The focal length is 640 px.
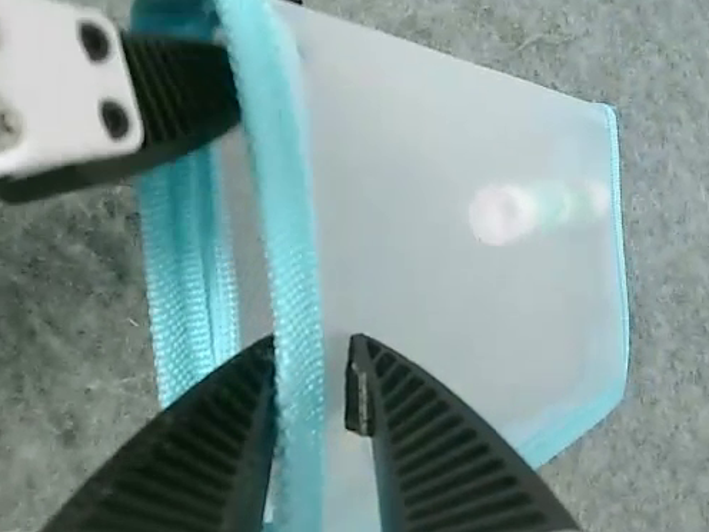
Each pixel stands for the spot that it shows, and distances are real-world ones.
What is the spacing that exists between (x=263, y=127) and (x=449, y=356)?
0.131 m

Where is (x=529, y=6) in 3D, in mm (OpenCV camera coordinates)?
(78, -116, 283)

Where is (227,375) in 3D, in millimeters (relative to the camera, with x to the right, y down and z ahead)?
(-21, 19, 111)

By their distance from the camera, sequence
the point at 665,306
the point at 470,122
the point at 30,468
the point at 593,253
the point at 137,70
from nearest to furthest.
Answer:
1. the point at 137,70
2. the point at 30,468
3. the point at 470,122
4. the point at 593,253
5. the point at 665,306

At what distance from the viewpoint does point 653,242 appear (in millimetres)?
302

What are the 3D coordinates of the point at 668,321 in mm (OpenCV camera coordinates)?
(147, 26, 301)

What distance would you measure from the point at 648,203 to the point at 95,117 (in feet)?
0.918

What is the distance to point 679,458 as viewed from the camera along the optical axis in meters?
0.294

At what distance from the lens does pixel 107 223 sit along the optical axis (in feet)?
0.681

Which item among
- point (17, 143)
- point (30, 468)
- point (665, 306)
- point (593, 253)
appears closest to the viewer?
point (17, 143)

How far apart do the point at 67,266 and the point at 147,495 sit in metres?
0.136

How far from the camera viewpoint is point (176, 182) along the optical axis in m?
0.133

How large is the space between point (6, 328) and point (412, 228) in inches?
4.90

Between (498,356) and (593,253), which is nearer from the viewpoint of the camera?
(498,356)

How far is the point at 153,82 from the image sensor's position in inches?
3.97

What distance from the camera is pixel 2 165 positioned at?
7.1 centimetres

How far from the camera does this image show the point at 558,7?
0.953 feet

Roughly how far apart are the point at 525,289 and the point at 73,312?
0.506 ft

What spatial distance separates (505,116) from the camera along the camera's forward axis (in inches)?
9.16

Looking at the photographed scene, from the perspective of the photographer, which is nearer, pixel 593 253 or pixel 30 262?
pixel 30 262

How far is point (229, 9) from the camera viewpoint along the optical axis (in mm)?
110

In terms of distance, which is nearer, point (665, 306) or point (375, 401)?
point (375, 401)
